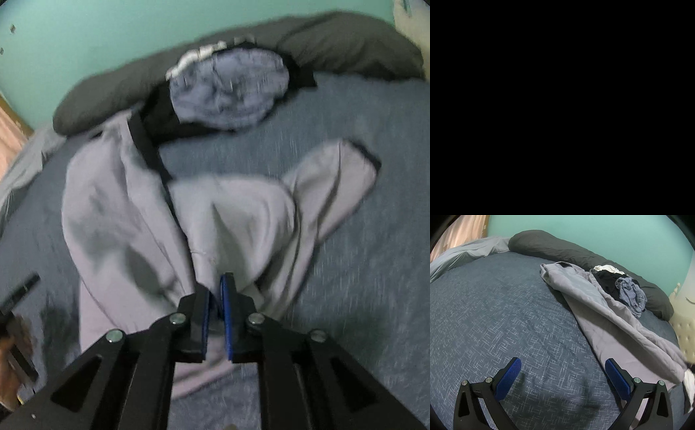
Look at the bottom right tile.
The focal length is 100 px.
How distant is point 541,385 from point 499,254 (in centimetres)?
97.0

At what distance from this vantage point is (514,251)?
690 mm

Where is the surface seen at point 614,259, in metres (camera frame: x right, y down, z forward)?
(0.522, -0.690, 0.783)

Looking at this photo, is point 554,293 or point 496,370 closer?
point 496,370

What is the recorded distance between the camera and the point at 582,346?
0.23 meters

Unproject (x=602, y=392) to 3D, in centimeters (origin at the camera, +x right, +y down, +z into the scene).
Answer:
(8.2, 13.6, 17.0)

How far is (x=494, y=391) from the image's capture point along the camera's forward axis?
52 mm

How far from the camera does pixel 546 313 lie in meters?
0.27

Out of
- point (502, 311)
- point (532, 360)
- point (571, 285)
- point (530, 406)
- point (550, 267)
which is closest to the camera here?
point (530, 406)

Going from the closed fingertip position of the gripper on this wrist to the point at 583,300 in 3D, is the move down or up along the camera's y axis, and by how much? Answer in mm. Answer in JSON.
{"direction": "up", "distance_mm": 99}

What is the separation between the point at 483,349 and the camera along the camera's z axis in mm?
148

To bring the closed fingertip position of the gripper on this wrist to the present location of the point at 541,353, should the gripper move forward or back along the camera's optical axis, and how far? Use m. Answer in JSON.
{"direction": "forward", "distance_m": 0.060}

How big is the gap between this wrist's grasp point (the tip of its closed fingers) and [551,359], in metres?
0.07

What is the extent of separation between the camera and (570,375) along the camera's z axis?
17.9cm

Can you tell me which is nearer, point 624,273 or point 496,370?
point 496,370

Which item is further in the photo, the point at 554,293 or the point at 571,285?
the point at 554,293

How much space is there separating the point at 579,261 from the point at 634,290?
1.536 ft

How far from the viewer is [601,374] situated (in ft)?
0.65

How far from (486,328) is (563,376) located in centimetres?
19.1

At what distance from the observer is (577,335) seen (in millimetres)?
252

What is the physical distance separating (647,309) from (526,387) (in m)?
1.09

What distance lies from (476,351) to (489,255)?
0.86 m

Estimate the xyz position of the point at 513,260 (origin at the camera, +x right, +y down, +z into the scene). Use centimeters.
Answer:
(-33.8, -44.9, 52.4)

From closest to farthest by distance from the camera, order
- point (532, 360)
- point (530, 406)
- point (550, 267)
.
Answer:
point (530, 406) < point (532, 360) < point (550, 267)

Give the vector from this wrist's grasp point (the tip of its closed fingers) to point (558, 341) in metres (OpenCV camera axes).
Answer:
(-0.011, -0.003, 0.092)

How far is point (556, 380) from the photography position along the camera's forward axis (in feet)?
0.54

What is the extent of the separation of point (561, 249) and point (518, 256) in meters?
0.34
